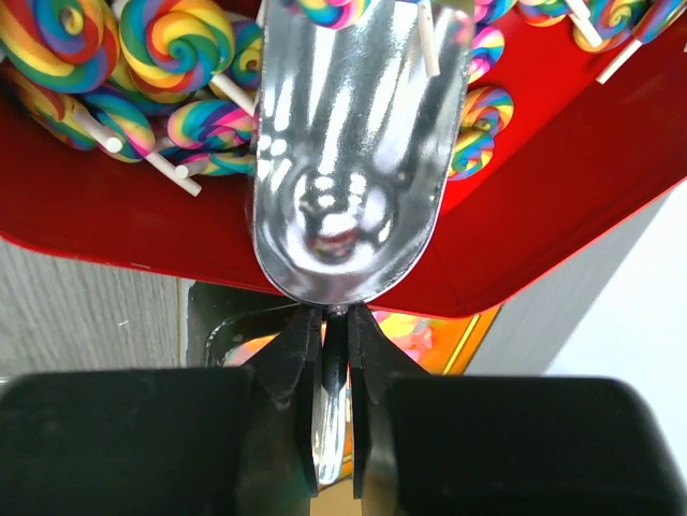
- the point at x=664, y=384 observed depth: 48.3cm
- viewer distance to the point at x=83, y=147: 11.1cm
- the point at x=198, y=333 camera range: 16.6cm
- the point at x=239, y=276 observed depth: 12.5cm
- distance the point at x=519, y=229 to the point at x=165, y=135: 14.1cm
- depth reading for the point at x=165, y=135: 12.0cm
